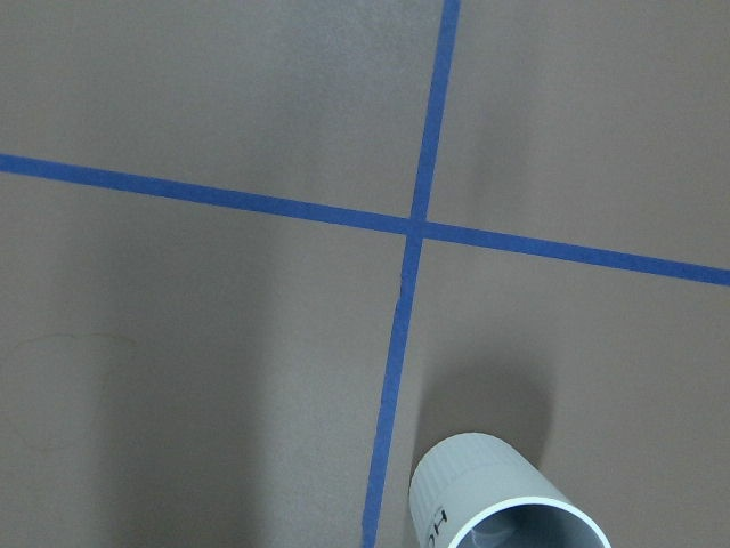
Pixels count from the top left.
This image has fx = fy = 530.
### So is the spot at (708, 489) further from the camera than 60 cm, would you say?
no

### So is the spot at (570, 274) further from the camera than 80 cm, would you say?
no

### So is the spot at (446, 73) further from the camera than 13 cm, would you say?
yes

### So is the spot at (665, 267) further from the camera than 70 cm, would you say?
no

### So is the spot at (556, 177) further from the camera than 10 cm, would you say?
yes

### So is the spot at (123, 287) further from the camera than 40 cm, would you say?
no

